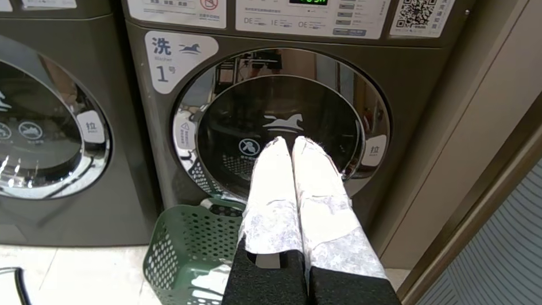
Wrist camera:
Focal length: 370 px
Of the spot at pixel x=402, y=84 and the spot at pixel x=438, y=198, the one sitting further away is the spot at pixel x=438, y=198.
Between the spot at pixel x=413, y=154 and the basket at pixel x=189, y=256, the distance is 784 millimeters.
The distance from the camera to the basket at pixel x=189, y=256 comes out to 1251 millimeters.
The spot at pixel x=414, y=55 is at a depth of 775 millimeters.
In this image, the depth of the spot at pixel x=62, y=203 is roughly 1119 millimeters.
The 3D distance between the spot at pixel x=402, y=84 and the spot at pixel x=62, y=203 comes to 1019 millimeters.
